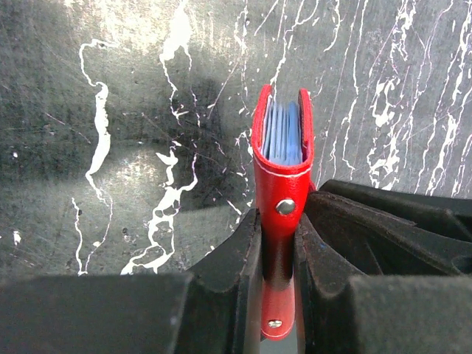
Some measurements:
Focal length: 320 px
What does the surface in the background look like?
It is a dark, marble-like surface with irregular white veins.
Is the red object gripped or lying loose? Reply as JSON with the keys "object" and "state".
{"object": "red object", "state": "gripped"}
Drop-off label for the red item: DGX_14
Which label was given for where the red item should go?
DGX_14
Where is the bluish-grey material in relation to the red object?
The bluish-grey material is tucked between the two red sides at the object's top end.
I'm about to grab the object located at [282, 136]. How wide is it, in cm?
Around 1.3 centimeters
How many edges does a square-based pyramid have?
Eight edges
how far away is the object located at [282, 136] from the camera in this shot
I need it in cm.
Around 11.1 centimeters
